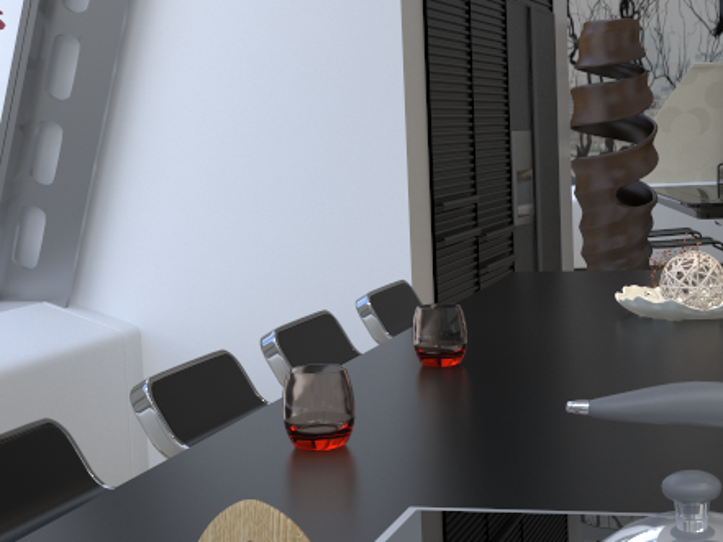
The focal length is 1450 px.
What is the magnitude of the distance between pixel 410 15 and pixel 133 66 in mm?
960

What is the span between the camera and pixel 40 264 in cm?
503

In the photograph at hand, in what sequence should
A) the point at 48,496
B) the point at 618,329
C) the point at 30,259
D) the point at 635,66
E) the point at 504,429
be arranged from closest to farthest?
the point at 504,429 → the point at 48,496 → the point at 618,329 → the point at 30,259 → the point at 635,66

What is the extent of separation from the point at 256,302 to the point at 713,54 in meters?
8.29

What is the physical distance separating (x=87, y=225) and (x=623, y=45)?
3729mm

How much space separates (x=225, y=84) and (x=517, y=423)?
9.89 feet

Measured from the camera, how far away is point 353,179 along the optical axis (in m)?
4.74

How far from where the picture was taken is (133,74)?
16.3 ft

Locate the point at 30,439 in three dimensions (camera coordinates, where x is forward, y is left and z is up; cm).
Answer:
(218, 49, -25)

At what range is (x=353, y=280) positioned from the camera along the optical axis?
15.7 feet

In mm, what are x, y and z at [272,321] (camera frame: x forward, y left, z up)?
(4883, 294, -170)

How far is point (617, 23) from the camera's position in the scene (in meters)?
7.76

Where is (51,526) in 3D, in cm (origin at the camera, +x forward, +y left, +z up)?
(160, 34, -28)

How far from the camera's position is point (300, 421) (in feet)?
6.23

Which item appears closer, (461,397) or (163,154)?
(461,397)

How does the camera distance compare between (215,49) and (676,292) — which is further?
(215,49)

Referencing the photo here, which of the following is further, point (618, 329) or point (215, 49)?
point (215, 49)

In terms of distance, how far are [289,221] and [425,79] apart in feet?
2.18

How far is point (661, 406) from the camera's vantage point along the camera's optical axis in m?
1.00

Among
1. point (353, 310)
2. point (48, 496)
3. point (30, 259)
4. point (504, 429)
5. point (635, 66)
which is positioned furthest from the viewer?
point (635, 66)

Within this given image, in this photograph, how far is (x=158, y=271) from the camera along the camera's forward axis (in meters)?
5.00

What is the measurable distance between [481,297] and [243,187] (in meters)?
1.52

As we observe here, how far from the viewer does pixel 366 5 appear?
15.3 ft
